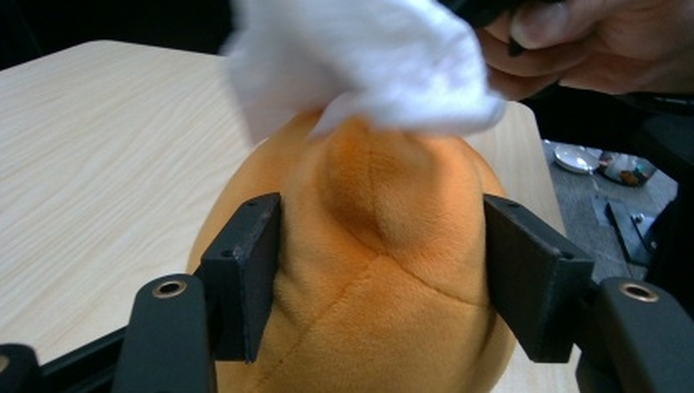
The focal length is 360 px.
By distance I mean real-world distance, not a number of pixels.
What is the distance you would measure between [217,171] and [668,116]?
0.388m

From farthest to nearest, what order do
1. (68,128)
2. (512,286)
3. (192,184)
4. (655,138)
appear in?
(68,128) > (655,138) > (192,184) > (512,286)

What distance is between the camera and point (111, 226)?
23.3cm

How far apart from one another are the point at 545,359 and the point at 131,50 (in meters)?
0.578

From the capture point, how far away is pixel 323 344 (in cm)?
7.8

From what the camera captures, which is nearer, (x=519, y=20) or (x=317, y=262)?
(x=317, y=262)

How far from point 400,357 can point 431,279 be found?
0.018 metres

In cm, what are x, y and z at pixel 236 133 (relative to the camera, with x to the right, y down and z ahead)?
(-10.2, -5.8, 32.8)

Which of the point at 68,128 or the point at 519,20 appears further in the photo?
the point at 68,128

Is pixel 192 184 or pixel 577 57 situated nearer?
pixel 577 57

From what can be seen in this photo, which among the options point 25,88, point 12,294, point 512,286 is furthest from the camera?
point 25,88

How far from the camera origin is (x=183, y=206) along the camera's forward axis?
25.0cm

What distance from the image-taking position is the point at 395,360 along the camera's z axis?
7.6 cm

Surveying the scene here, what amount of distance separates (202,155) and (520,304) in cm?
27.9

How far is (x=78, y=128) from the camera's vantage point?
323 mm

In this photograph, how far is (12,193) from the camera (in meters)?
0.253

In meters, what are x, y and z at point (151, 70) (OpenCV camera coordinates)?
(-0.238, -0.153, 0.434)

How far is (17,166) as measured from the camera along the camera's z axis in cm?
27.7

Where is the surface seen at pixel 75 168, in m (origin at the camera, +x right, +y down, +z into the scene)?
(-0.213, -0.022, 0.279)

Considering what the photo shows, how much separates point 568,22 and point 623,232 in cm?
142.5

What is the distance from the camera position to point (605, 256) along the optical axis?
1.171 metres

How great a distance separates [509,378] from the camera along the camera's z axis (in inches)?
6.65

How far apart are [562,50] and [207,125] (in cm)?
28.9
